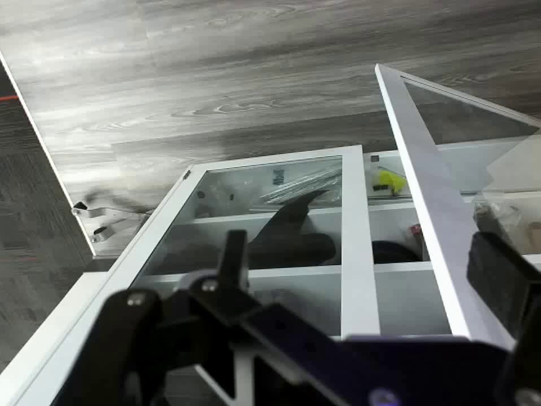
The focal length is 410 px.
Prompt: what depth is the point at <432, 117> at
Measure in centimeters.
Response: 139.0

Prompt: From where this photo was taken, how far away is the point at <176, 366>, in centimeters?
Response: 11.6

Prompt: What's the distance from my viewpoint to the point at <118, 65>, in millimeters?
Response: 1477

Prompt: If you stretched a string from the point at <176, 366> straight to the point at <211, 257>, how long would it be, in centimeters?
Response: 104.5

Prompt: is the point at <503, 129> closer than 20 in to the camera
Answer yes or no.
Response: No

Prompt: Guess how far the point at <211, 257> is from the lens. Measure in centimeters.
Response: 114.7

